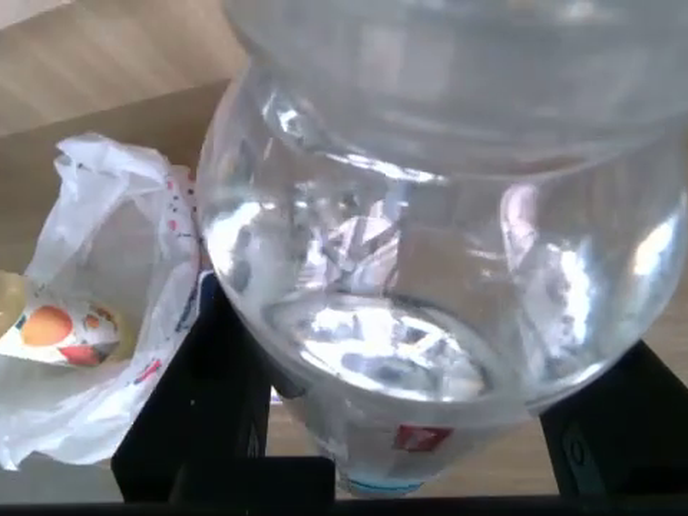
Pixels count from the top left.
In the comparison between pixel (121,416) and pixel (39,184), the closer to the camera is pixel (121,416).
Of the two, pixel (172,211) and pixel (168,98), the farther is pixel (168,98).
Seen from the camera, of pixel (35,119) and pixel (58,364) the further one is pixel (35,119).
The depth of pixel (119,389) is 43 centimetres.
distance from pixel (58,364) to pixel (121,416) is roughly 11 centimetres
